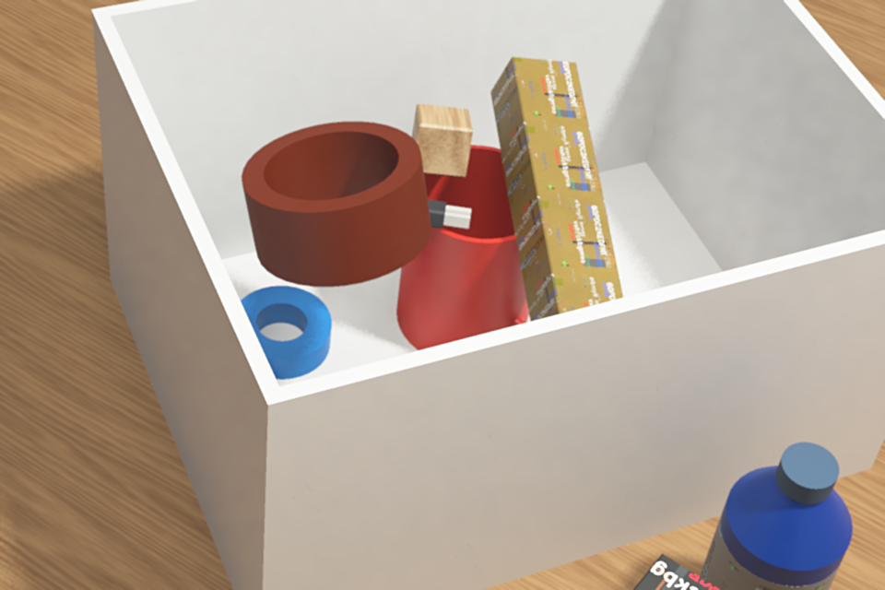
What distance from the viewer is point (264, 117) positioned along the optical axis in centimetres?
107.3

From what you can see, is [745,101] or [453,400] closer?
[453,400]

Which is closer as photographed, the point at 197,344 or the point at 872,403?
the point at 197,344

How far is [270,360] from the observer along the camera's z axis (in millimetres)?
1072

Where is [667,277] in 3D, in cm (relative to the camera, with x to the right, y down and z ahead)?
(15.3, -1.2, 117.7)

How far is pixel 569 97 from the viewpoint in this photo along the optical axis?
1.042 m

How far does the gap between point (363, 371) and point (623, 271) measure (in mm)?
402

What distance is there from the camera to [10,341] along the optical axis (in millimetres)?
1089

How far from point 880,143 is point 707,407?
0.182 metres

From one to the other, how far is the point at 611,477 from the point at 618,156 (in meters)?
0.341

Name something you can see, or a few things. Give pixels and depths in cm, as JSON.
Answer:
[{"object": "block", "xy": [443, 138], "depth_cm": 103.4}]

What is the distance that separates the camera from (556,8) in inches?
43.56

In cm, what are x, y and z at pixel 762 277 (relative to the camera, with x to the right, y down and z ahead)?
(16.2, -0.9, 88.0)

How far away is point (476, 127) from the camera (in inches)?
45.52

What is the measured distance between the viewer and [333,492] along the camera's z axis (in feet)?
2.836

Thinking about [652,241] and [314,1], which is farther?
[652,241]

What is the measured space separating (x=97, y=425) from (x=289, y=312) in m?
0.143

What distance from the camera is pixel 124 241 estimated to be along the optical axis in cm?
104.7
